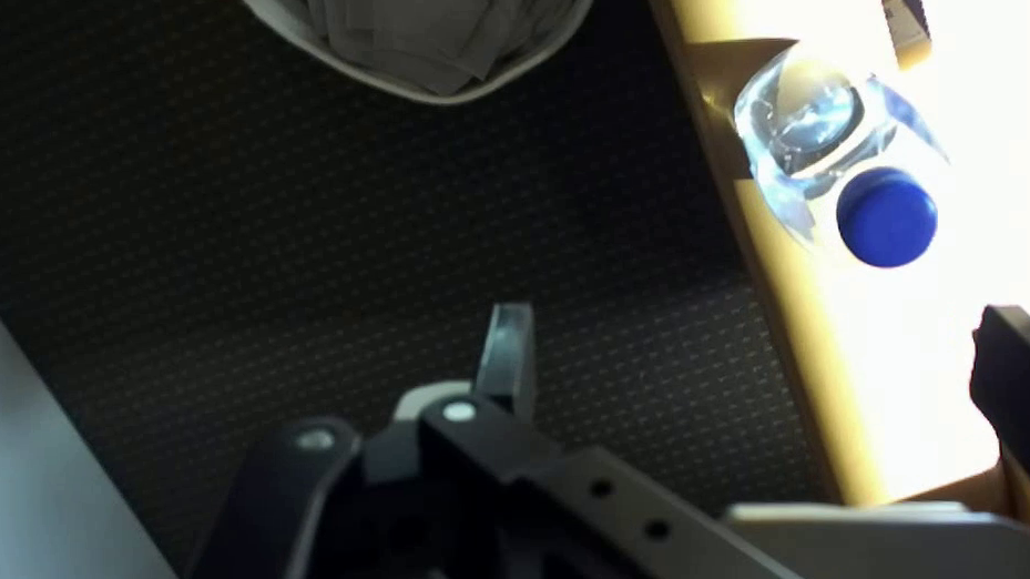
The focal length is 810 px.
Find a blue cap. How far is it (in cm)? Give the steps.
Pixel: (884, 201)
Edge pixels: (849, 182), (921, 253)
Apparent span = sqrt((921 - 849)^2 + (253 - 182)^2) = 101 px
Actual span ≈ 3.0 cm
Depth = focal length * actual span / apparent span = 810 * 3.0 / 101 = 24.1 cm
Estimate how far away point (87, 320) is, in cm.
106.7
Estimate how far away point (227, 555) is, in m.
0.088
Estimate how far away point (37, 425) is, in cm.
114.7
